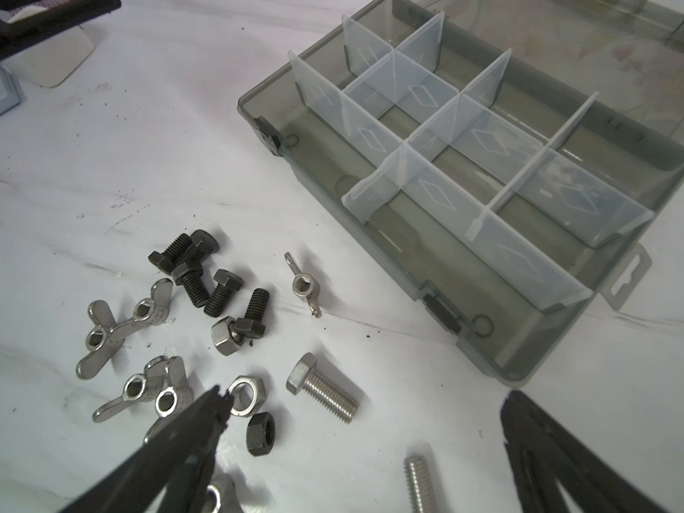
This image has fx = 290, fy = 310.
1. How should the gripper move laterally to line up with the silver hex nut at (248, 396): to the right or to the left?
left
2. Imagine sliding the black hex nut at (260, 433) to where the silver screw at (322, 393) is: how far left/right, up/down and forward/back does it go, by the camera's axes? (Unit: inches)
1.5 inches to the right; 0.8 inches up; 0.3 inches forward
3. Suppose the gripper extends 2 inches forward. Do the fingertips end up short of the point level with the silver hex nut at (248, 396)?
yes
